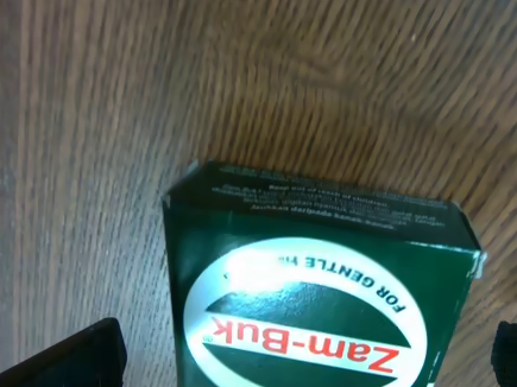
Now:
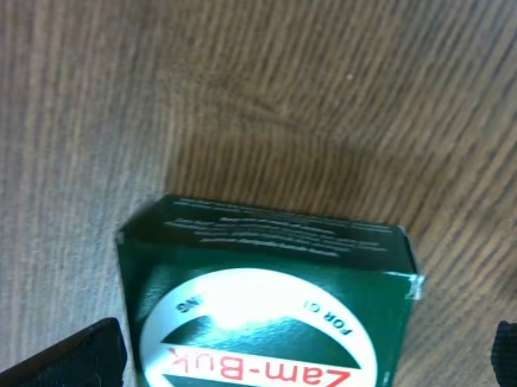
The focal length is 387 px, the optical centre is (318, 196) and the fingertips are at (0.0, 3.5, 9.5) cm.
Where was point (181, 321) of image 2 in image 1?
[227, 289]
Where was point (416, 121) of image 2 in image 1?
[482, 89]
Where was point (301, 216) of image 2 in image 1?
[350, 188]
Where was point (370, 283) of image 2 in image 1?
[428, 258]
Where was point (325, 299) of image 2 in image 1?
[380, 273]
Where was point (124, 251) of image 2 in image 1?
[170, 215]
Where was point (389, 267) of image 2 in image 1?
[449, 243]
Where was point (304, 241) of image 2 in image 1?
[359, 212]
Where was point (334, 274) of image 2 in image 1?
[391, 248]
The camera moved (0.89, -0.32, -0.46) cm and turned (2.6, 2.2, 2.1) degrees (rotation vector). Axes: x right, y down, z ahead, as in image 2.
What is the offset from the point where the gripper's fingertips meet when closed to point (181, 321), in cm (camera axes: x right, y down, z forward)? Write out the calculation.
Match in image 1: (227, 289)
Lens distortion: small
With the camera's turn undone = (227, 289) rotated by (-2.6, -2.2, -2.1) degrees = (214, 312)
Shift in x = 214 - 181 = 33 px
Pixels from centre = 214 - 318 = -104 px
Depth = (focal length * move right - pixels from centre * move ahead) / shift = (387 * 0.89 - (-104) * (-0.46)) / 33 = (344.43 - 47.84) / 33 = 296.59 / 33 = 9.0 cm
Right of the camera = (x - centre x) * depth / focal length = (181 - 318) * 9.0 / 387 = -3.2 cm
Down from the camera = (y - centre y) * depth / focal length = (321 - 196) * 9.0 / 387 = 2.9 cm
Offset = (right, down, depth) - fingertips = (-3.2, 2.9, 9.0) - (0.0, 3.5, 9.5) = (-3.2, -0.6, -0.5) cm
Between the fingers? maybe
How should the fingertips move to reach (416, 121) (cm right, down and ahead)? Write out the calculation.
Match in image 1: (482, 89)
Lens distortion: small
With the camera's turn undone = (482, 89) rotated by (-2.6, -2.2, -2.1) degrees = (459, 104)
Shift in x = 459 - 416 = 43 px
Pixels from centre = 459 - 318 = 141 px
Depth = (focal length * move right - pixels from centre * move ahead) / shift = (387 * 0.89 - 141 * (-0.46)) / 43 = (344.43 - (-64.86)) / 43 = 409.29 / 43 = 9.5 cm
Right of the camera = (x - centre x) * depth / focal length = (416 - 318) * 9.5 / 387 = 2.4 cm
Down from the camera = (y - centre y) * depth / focal length = (121 - 196) * 9.5 / 387 = -1.8 cm
Offset = (right, down, depth) - fingertips = (2.4, -1.8, 9.5) - (0.0, 3.5, 9.5) = (2.4, -5.3, 0.0) cm
Between the fingers? no
